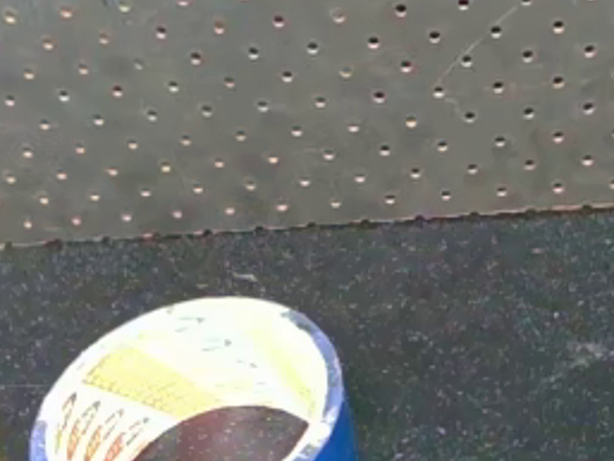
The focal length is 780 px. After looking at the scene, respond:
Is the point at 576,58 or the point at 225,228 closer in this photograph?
the point at 576,58

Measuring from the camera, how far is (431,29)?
0.317 m

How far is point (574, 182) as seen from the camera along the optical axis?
346mm

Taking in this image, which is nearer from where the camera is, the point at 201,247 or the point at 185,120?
the point at 185,120

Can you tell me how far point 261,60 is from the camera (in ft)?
1.099

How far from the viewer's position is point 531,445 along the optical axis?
26.1 cm

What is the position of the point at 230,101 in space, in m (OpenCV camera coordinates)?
(-0.033, -0.058, 0.348)

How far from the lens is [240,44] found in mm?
332

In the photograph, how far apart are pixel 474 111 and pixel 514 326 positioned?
0.309 feet

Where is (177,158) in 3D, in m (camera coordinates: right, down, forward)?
(-0.059, -0.034, 0.368)

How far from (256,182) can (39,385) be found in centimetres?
12.6

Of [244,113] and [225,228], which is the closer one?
[244,113]

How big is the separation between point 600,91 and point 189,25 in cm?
17.7

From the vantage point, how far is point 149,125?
36.0cm

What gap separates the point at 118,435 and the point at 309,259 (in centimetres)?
12.2

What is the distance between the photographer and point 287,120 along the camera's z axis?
0.349 m

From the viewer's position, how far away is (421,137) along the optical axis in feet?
1.130

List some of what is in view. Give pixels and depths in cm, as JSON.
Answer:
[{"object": "blue tape roll", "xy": [204, 440], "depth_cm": 28.6}]
